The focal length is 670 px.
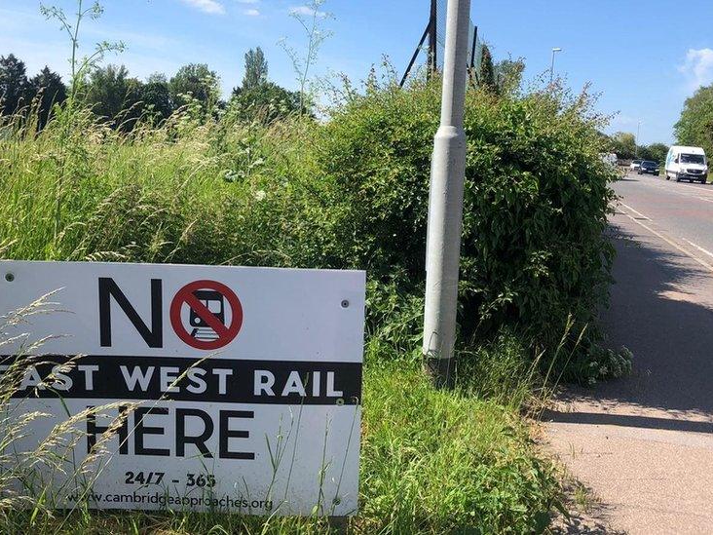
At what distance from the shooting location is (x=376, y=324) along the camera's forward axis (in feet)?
15.3

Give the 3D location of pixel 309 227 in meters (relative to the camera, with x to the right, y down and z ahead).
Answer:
(-0.35, -0.30, 5.01)

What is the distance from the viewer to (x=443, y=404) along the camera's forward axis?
379 centimetres

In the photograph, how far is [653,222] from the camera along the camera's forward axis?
16734 mm

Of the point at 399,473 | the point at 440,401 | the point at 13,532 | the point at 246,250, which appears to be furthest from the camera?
the point at 246,250

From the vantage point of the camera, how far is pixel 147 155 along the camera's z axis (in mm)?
5221

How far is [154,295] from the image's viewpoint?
8.17 ft

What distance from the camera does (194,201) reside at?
4.66 meters

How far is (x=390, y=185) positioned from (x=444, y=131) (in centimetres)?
87

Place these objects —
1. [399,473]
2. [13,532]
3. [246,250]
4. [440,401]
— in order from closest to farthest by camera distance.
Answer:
1. [13,532]
2. [399,473]
3. [440,401]
4. [246,250]

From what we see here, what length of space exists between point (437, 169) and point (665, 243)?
10400mm

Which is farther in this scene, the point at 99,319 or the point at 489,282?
the point at 489,282

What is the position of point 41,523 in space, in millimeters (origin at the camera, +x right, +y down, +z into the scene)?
(-1131, 922, 2466)

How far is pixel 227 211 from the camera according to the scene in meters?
4.72

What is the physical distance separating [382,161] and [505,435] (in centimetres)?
227

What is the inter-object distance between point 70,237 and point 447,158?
2.24 m

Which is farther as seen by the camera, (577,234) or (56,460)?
(577,234)

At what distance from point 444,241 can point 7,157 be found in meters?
2.76

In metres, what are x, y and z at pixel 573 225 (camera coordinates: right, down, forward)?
(1.58, -0.30, 4.76)

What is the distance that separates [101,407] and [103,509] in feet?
1.45

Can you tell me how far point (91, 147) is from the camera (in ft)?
15.6

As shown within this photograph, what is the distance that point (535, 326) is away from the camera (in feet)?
15.4
